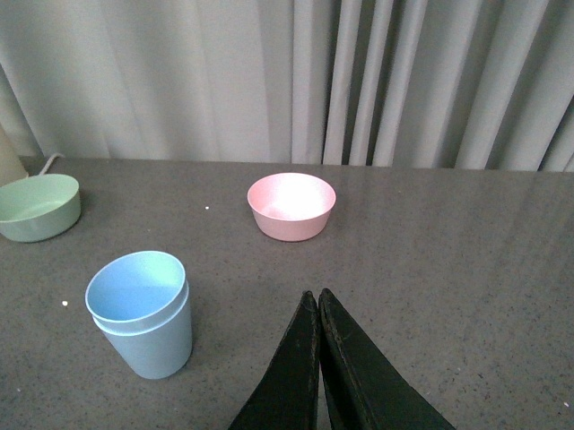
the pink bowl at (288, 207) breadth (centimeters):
11.2
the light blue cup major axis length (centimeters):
11.3
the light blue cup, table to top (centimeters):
9.2
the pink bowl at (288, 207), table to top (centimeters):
4.5
